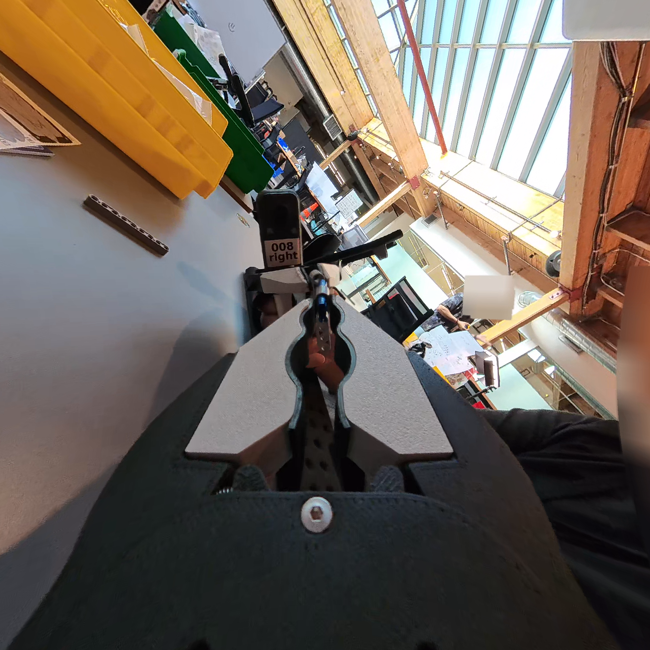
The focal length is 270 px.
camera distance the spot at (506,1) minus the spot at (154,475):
4.62 metres
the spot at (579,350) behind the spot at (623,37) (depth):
3.25 metres
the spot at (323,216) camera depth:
4.30 metres
